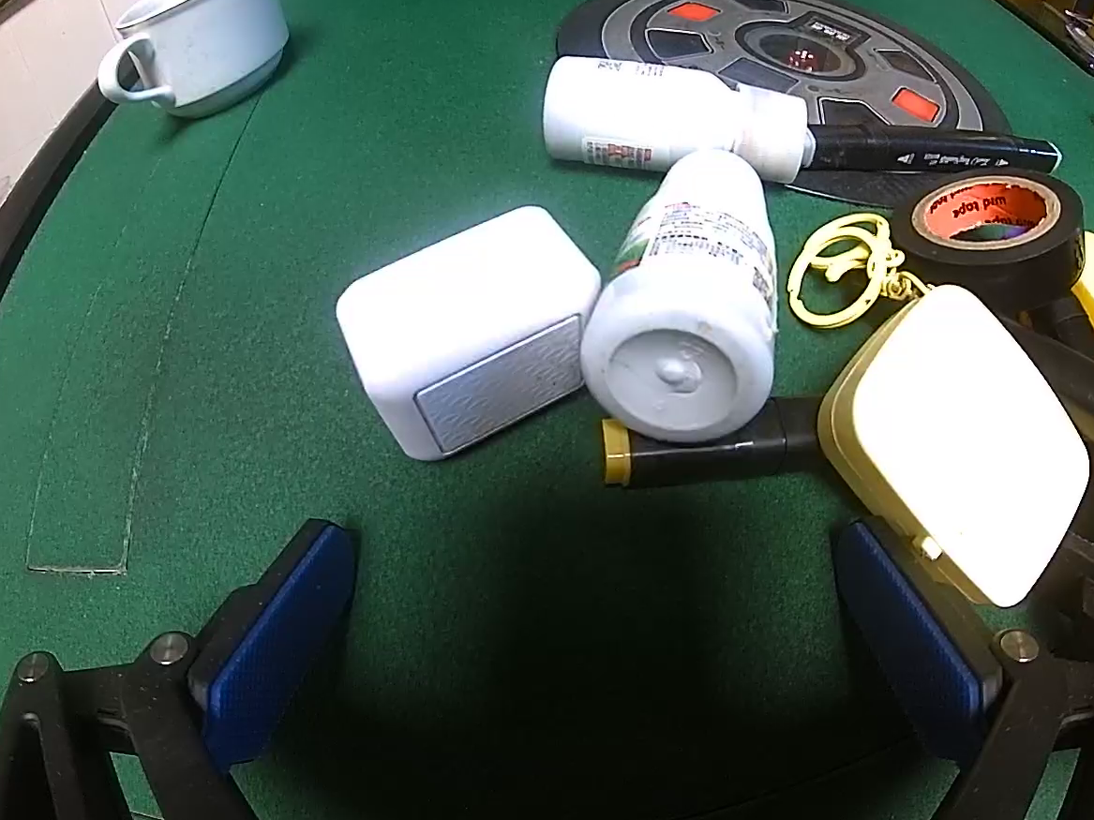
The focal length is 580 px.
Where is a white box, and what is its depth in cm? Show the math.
Position in the image: (469, 332)
Edge pixels: (363, 386), (600, 275)
Size in pixels = sqrt((600 - 363)^2 + (386 - 275)^2) = 262 px
Physical size: about 4.7 cm
Distance from the camera = focal length * physical size / size in pixels = 580 * 4.7 / 262 = 10.4 cm
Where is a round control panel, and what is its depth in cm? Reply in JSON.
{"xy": [773, 51], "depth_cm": 23.3}
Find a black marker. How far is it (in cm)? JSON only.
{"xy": [933, 154], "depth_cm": 17.8}
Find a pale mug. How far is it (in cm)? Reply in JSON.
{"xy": [202, 22], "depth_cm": 17.3}
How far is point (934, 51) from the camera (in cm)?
26.0
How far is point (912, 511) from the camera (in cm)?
8.8
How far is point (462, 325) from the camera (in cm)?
9.8
